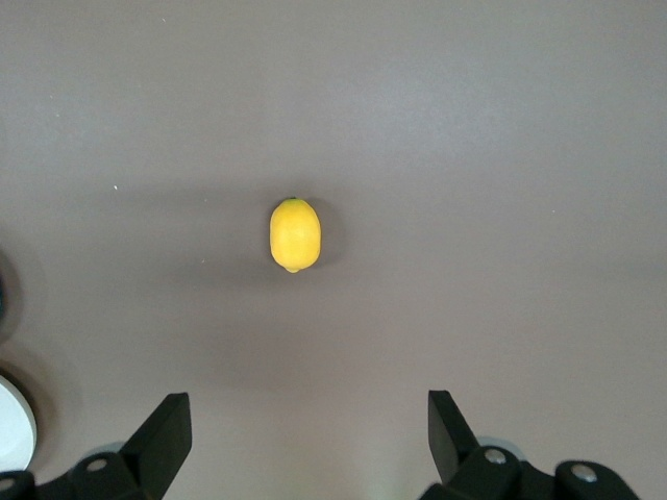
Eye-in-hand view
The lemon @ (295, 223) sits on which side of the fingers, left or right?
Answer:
Left.
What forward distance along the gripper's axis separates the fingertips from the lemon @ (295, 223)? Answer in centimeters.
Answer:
~32.0 centimeters.
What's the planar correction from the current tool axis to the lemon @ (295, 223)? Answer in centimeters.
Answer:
Left: 3.4 centimeters, up: 5.6 centimeters.
